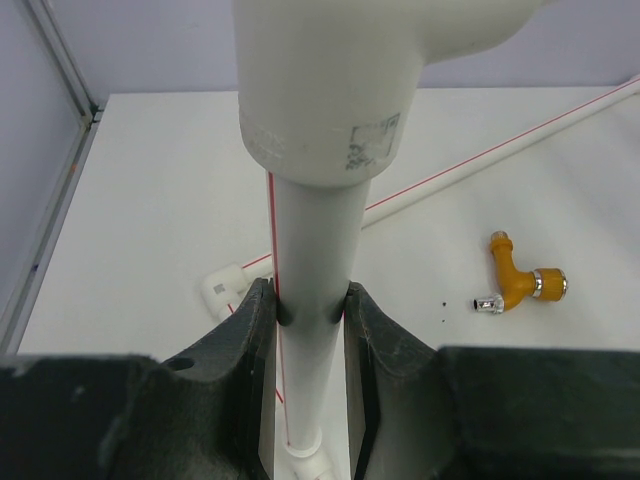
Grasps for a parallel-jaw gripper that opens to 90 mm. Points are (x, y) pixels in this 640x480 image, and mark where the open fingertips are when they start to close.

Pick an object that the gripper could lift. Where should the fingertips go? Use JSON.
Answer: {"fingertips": [[492, 278], [562, 304]]}

